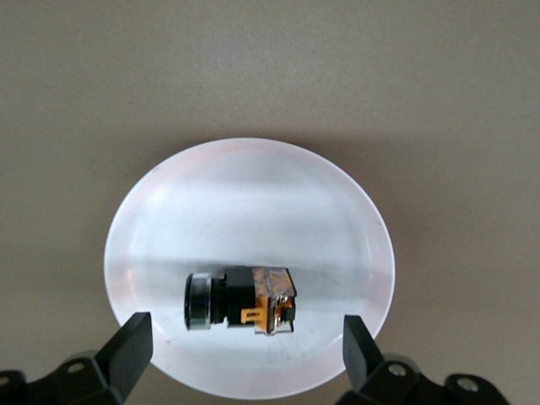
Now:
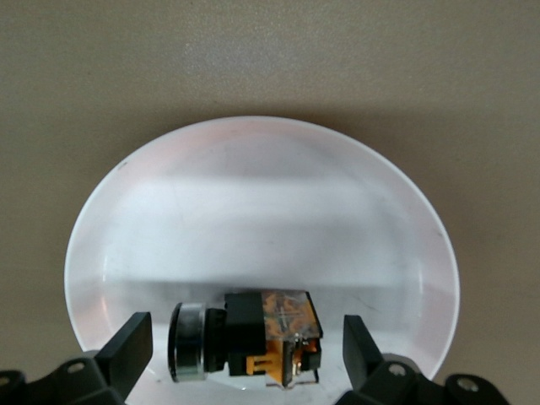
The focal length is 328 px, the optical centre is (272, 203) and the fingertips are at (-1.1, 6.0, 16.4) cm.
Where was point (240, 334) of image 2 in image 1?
[237, 294]
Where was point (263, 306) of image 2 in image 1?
[253, 277]
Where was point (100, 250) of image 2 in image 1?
[130, 234]
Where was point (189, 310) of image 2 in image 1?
[199, 277]
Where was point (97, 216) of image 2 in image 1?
[132, 207]
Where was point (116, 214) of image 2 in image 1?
[143, 207]
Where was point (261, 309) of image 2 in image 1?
[252, 278]
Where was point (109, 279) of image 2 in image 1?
[135, 257]
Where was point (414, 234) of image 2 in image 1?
[364, 225]
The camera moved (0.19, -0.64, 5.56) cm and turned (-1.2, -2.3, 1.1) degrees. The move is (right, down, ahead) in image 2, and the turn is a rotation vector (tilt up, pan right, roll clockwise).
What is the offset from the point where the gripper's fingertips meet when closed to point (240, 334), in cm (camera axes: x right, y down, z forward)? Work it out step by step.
Same point in image 1: (237, 294)
Lens distortion: small
With the camera's turn undone = (237, 294) rotated by (1.2, 2.3, -1.1) degrees = (252, 287)
Disparity in y = 287 - 334 = -47 px
Pixels from centre = 287 - 203 = 84 px
Depth = (focal length · move down - pixels from centre · move ahead) / disparity = (328 · (-0.64) - 84 · 5.56) / (-47) = (-209.92 - 467.04) / (-47) = -676.96 / (-47) = 14.4 cm
Right of the camera = (x - centre x) · depth / focal length = (240 - 272) · 14.4 / 328 = -1.4 cm
Down from the camera = (y - centre y) · depth / focal length = (334 - 203) · 14.4 / 328 = 5.8 cm
Offset = (right, down, depth) - fingertips = (-1.4, 5.8, 14.4) - (-1.1, 6.0, 16.4) = (-0.3, -0.2, -2.0) cm
If I closed now, would that point be between the fingertips? yes
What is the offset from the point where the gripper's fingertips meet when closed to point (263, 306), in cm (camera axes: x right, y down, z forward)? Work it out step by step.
Same point in image 1: (253, 277)
Lens distortion: small
With the camera's turn undone = (253, 277) rotated by (1.2, 2.3, -1.1) degrees = (268, 270)
Disparity in y = 270 - 306 = -36 px
Pixels from centre = 270 - 203 = 67 px
Depth = (focal length · move down - pixels from centre · move ahead) / disparity = (328 · (-0.64) - 67 · 5.56) / (-36) = (-209.92 - 372.52) / (-36) = -582.44 / (-36) = 16.2 cm
Right of the camera = (x - centre x) · depth / focal length = (263 - 272) · 16.2 / 328 = -0.4 cm
Down from the camera = (y - centre y) · depth / focal length = (306 - 203) · 16.2 / 328 = 5.1 cm
Offset = (right, down, depth) - fingertips = (-0.4, 5.1, 16.2) - (-1.1, 6.0, 16.4) = (0.7, -0.9, -0.2) cm
If I closed now, would that point be between the fingertips? yes
